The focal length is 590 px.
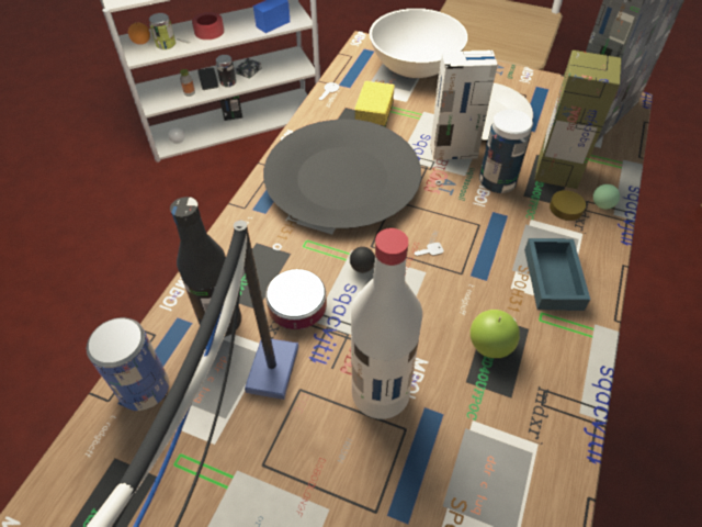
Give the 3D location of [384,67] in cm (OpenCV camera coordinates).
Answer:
(6.9, -40.5, 122.1)

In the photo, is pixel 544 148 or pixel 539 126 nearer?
pixel 544 148

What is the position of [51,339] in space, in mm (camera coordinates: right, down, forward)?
(-962, 244, 1891)

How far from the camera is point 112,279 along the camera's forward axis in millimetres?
2040

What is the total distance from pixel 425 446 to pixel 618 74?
1.938 ft

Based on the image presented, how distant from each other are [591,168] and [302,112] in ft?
1.765

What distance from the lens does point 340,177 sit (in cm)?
101.3

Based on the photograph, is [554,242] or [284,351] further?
[554,242]

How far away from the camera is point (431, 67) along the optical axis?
1.128 metres

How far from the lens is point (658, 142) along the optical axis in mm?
2471

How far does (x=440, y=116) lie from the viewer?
3.184 ft

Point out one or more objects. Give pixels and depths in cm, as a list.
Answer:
- box (578, 118): 89.4 cm
- bottle (385, 332): 59.3 cm
- can (296, 299): 81.8 cm
- bowl (416, 41): 125.3 cm

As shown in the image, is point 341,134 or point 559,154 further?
point 341,134

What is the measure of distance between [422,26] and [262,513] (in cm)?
100.3

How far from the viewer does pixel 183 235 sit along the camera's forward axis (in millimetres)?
674

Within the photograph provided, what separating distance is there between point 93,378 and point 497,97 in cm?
142.8

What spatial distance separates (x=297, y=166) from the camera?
3.374ft

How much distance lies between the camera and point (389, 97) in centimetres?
109.9
